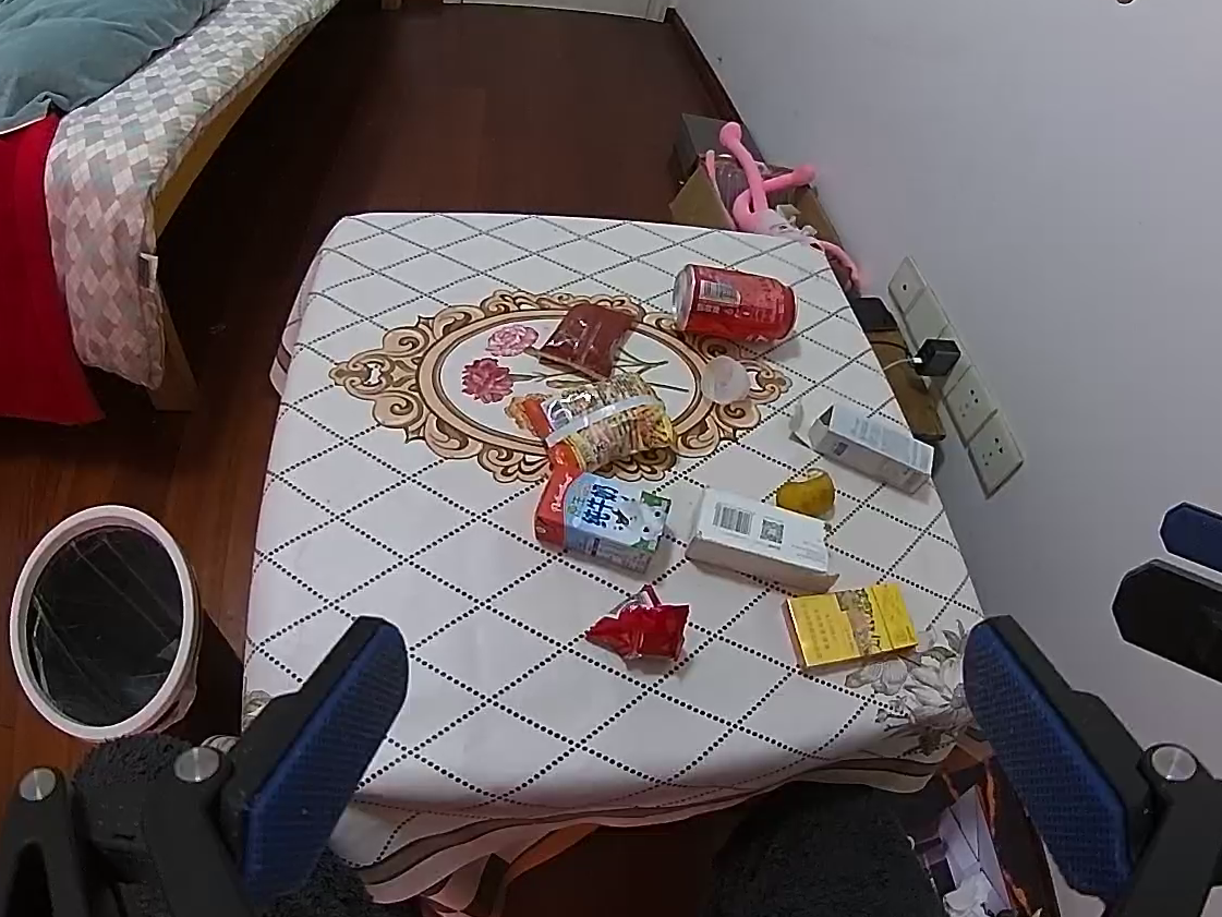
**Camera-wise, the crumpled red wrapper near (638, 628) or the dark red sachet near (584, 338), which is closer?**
That would be the crumpled red wrapper.

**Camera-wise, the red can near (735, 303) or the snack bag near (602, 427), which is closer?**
That would be the snack bag.

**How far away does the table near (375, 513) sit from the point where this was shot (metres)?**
That's 0.444 metres.

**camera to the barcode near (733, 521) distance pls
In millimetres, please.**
Maybe 478 millimetres.

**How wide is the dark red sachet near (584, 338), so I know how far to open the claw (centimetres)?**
Looks like 6.0 centimetres.

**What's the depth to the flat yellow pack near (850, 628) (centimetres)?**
It's roughly 47.3 centimetres from the lens.

